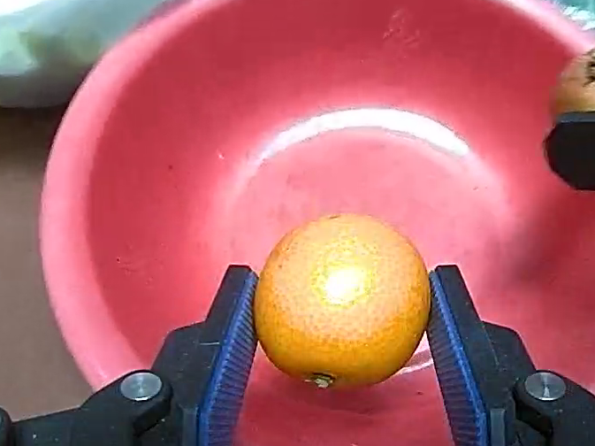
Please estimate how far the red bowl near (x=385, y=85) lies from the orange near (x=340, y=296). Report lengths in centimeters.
Estimated: 13.6 cm.
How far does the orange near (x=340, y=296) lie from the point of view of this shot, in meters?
It's 0.099 m away.
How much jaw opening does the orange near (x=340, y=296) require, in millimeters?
35 mm
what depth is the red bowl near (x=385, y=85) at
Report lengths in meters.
0.224 m or so.
